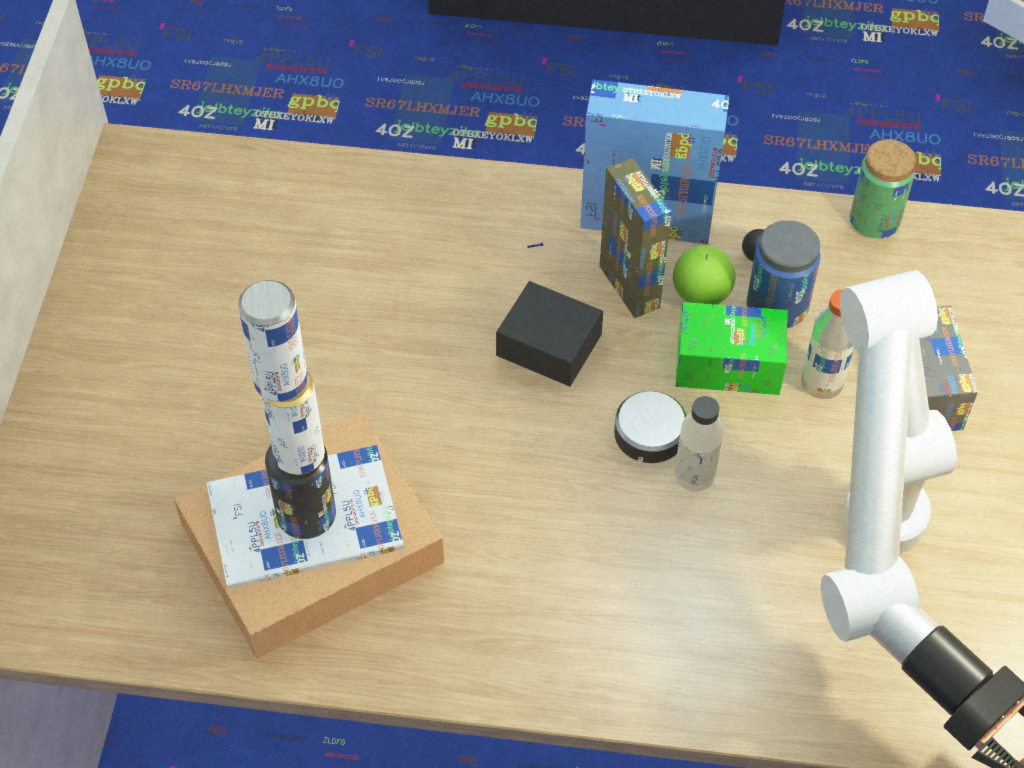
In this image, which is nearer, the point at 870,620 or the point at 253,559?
the point at 870,620

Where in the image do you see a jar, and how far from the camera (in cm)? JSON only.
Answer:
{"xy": [785, 269], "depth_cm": 210.9}

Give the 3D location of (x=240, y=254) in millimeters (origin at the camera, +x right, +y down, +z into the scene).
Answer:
(-346, -165, 2273)

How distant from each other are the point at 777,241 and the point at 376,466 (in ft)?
1.801

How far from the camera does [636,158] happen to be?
2.171m

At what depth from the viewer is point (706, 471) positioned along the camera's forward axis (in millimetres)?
2041

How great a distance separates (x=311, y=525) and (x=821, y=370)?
630 mm

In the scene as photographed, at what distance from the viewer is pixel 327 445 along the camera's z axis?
6.695 feet

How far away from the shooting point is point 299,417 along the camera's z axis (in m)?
1.774

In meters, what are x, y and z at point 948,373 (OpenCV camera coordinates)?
(0.507, -0.012, 2.072)

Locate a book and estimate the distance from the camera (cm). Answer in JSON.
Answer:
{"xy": [286, 555], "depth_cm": 194.8}

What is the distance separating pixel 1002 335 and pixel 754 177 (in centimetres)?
121.4

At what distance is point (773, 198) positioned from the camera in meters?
2.328

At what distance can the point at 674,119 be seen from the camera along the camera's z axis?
6.947 ft

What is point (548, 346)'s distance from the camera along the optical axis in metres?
2.130

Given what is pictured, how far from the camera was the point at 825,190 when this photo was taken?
3344 millimetres

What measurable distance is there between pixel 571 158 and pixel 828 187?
487 millimetres

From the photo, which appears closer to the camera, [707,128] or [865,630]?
[865,630]

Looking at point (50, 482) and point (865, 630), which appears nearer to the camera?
point (865, 630)
